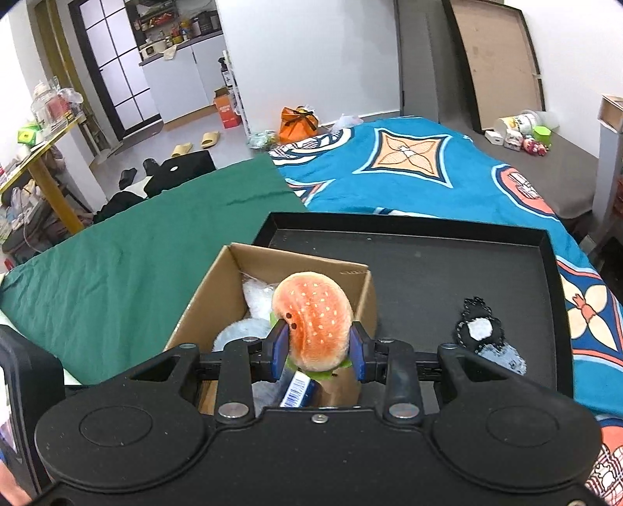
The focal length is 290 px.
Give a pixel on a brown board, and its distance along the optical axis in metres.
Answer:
(494, 61), 0.559 metres

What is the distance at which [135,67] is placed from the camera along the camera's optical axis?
2001mm

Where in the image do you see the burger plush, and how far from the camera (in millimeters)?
(311, 315), 130 millimeters

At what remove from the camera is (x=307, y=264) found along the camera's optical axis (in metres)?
0.27

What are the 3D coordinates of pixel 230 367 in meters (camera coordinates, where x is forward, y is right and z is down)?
(0.076, -0.025, 0.031)

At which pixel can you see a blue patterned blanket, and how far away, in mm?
(421, 171), 486 mm

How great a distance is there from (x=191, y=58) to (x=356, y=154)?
7.436 ft

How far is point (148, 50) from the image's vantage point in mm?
1676

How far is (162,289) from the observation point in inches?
16.04

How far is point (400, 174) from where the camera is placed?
19.28 inches

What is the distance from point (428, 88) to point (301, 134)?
2.297 ft

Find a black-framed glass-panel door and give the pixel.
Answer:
(112,74)

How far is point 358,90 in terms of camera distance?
1416 mm

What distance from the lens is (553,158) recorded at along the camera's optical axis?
1.714 ft

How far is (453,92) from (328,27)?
3.119ft

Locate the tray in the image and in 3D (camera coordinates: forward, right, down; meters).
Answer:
(428,264), at (0.345, 0.136, 0.008)

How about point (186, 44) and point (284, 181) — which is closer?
point (284, 181)

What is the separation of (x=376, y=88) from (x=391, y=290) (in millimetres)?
1505

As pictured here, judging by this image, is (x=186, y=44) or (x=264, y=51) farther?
(x=186, y=44)

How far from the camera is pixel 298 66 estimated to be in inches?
49.97

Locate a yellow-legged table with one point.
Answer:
(43, 156)

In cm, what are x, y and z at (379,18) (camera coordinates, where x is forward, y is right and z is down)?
(112.3, 31.9, -125.9)

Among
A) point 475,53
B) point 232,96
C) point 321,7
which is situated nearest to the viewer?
point 475,53
